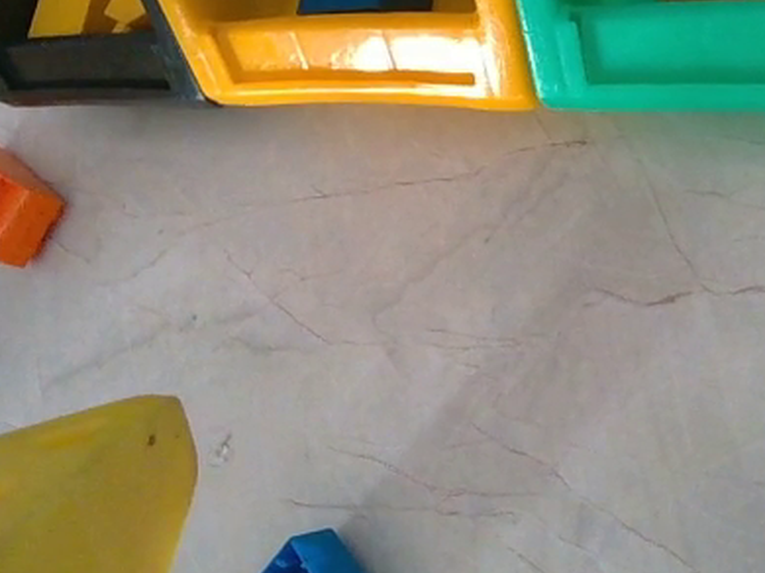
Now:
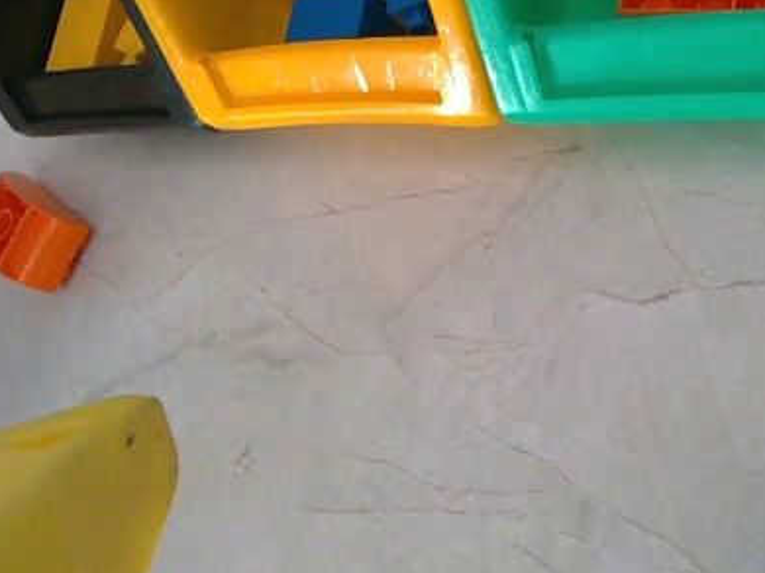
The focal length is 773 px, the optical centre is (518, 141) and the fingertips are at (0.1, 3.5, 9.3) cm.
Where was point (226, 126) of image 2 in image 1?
[232, 101]
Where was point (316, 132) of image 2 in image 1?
[319, 111]
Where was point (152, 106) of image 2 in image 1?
[149, 78]
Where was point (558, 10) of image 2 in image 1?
out of view
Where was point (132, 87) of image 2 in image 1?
[127, 57]
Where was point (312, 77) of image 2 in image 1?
[331, 52]
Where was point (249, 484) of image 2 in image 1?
[228, 475]
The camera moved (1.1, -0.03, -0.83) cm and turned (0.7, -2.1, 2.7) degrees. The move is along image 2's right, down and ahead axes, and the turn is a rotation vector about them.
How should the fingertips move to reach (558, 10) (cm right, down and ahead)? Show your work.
Same point in image 1: out of view, so can't triangulate
Depth by eye ≈ 22.5 cm
Right of the camera = (x - centre x) × depth / focal length = (558 - 518) × 22.5 / 773 = 1.2 cm
Down from the camera = (y - centre y) × depth / focal length = (10 - 141) × 22.5 / 773 = -3.8 cm
From the fingertips = (right, down, depth) - fingertips = (1.2, -3.8, 22.5) - (0.1, 3.5, 9.3) = (1.1, -7.3, 13.2) cm
Would the fingertips close on that exact spot? no
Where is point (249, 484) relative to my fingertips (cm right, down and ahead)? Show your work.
Same point in image 1: (228, 475)
Lens distortion: small
Corrected for the turn = (228, 475) rotated by (-0.7, 2.1, -2.7) degrees = (274, 495)
Disparity in x = 274 - 249 = 25 px
Pixels from centre = 274 - 518 = -244 px
Depth = (focal length × move right - pixels from centre × move ahead) / disparity = (773 × 1.1 - (-244) × (-0.83)) / 25 = (850.3 - 202.52) / 25 = 647.78 / 25 = 25.9 cm
Right of the camera = (x - centre x) × depth / focal length = (249 - 518) × 25.9 / 773 = -9.0 cm
Down from the camera = (y - centre y) × depth / focal length = (484 - 141) × 25.9 / 773 = 11.5 cm
From the fingertips = (right, down, depth) - fingertips = (-9.0, 11.5, 25.9) - (0.1, 3.5, 9.3) = (-9.1, 8.0, 16.6) cm
Would the fingertips close on that exact spot? no
